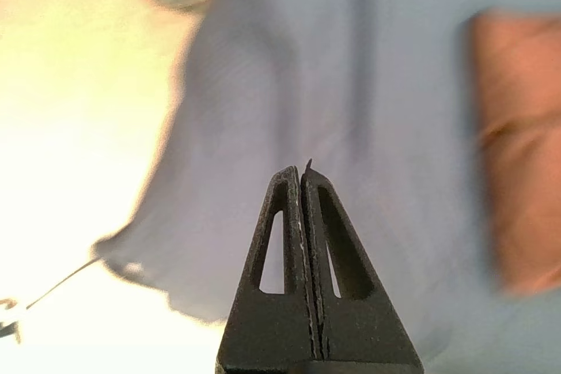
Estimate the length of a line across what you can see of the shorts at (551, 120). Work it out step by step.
Real span ≈ 28.2 cm
Endpoints: (551, 15), (551, 289)
Span in pixels = 289 - 15 = 274 px
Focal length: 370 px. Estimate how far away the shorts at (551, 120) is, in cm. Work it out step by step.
Depth = focal length × real span / span in pixels = 370 × 28.2 / 274 = 38.1 cm
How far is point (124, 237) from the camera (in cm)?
37.2
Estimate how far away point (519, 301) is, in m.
0.386
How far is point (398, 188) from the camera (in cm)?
36.7
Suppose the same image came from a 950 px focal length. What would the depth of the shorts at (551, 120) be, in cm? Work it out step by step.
Depth = focal length × real span / span in pixels = 950 × 28.2 / 274 = 97.8 cm
